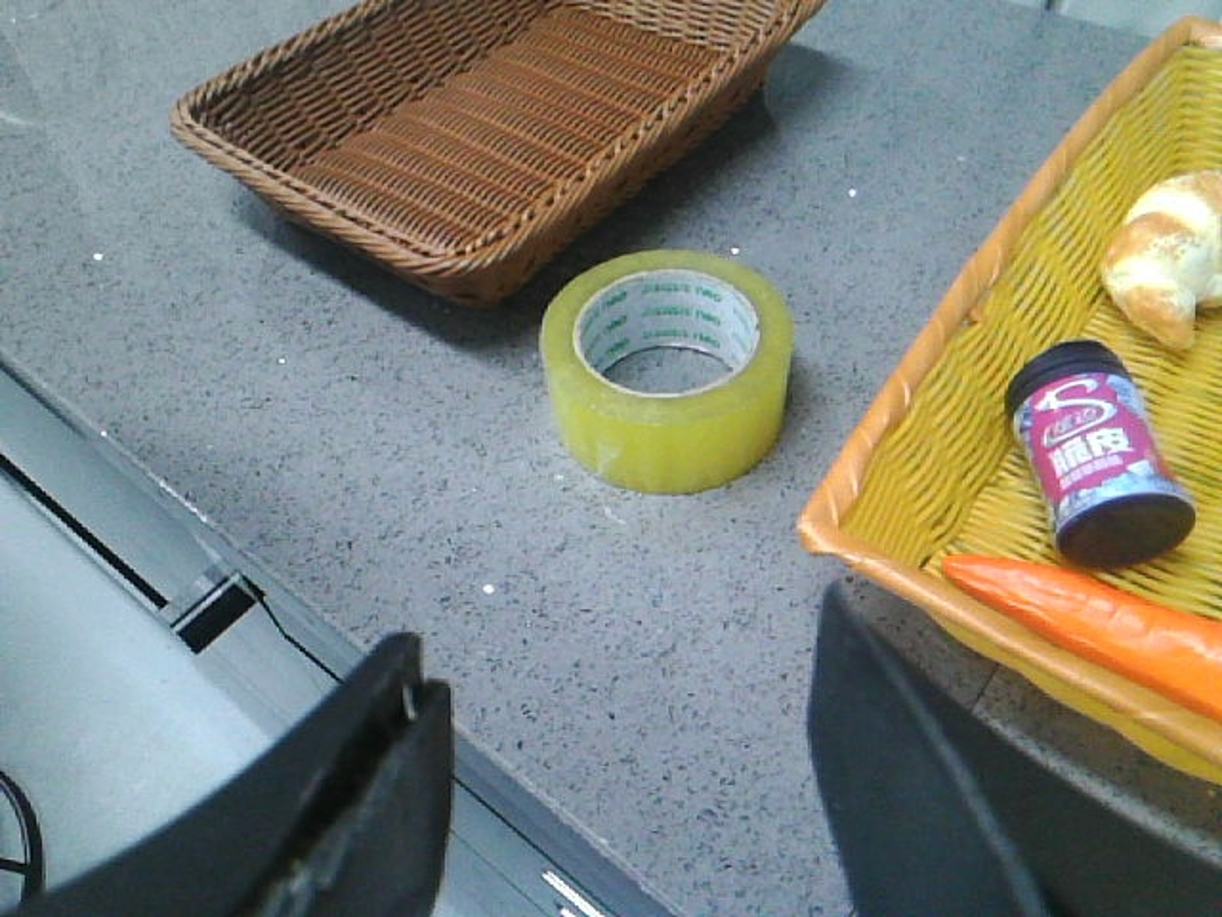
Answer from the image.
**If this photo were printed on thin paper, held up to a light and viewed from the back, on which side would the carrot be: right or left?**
left

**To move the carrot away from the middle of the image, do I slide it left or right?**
right

